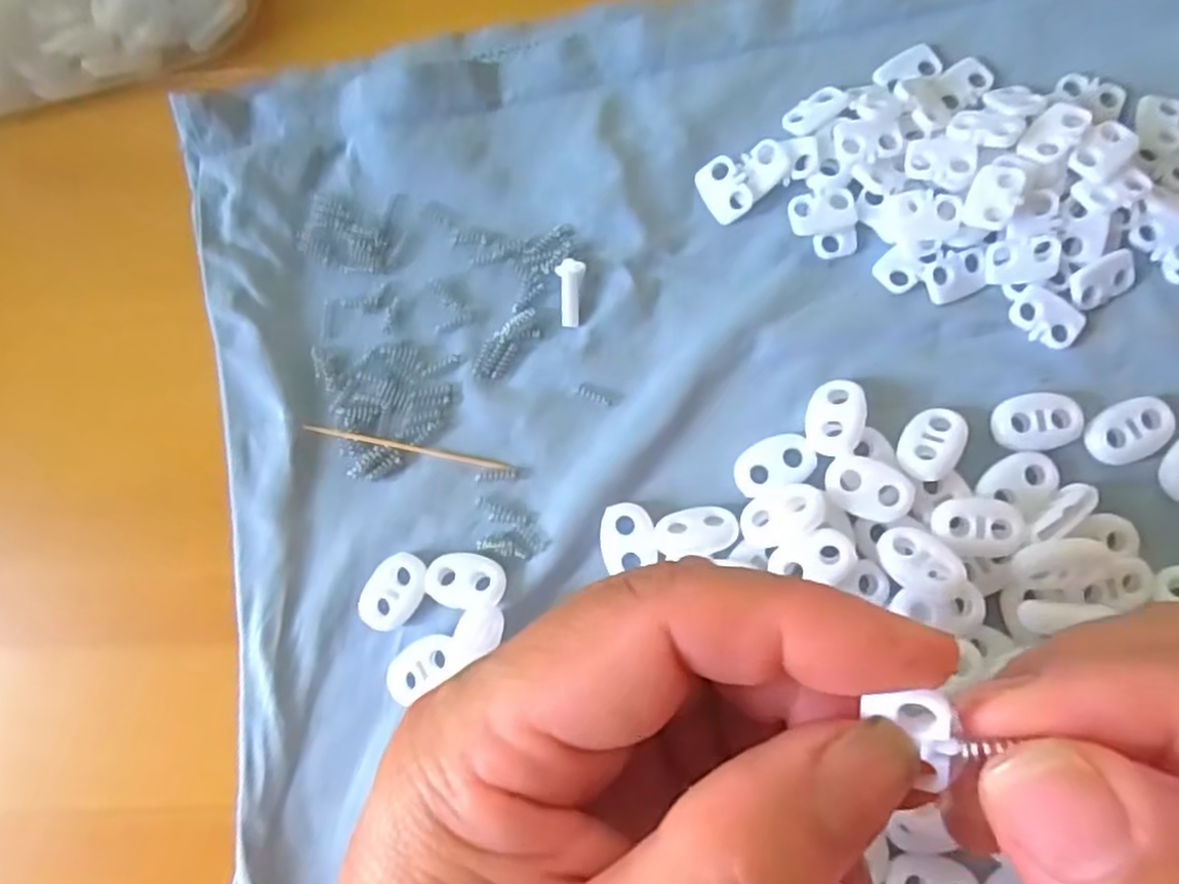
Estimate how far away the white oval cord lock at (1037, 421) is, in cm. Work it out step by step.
Opposite edges: (990, 421), (1084, 421)
Actual size ≈ 2.5 cm
Size in the image = 1084 − 990 = 94 px
Focal length ≈ 750 px
Distance from the camera = focal length × actual size / size in the image = 750 × 2.5 / 94 = 19.9 cm
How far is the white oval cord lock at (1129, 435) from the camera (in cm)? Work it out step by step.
Opposite edges: (1086, 447), (1174, 415)
Actual size ≈ 2.5 cm
Size in the image = √((1174 − 1086)² + (447 − 415)²) = 94 px
Distance from the camera = focal length × actual size / size in the image = 750 × 2.5 / 94 = 19.9 cm
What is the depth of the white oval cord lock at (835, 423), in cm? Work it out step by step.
Opposite edges: (835, 379), (835, 457)
Actual size ≈ 2.1 cm
Size in the image = 457 − 379 = 78 px
Distance from the camera = focal length × actual size / size in the image = 750 × 2.1 / 78 = 20.2 cm
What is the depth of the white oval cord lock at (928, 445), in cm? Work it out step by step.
Opposite edges: (932, 408), (932, 481)
Actual size ≈ 1.9 cm
Size in the image = 481 − 408 = 73 px
Distance from the camera = focal length × actual size / size in the image = 750 × 1.9 / 73 = 19.5 cm
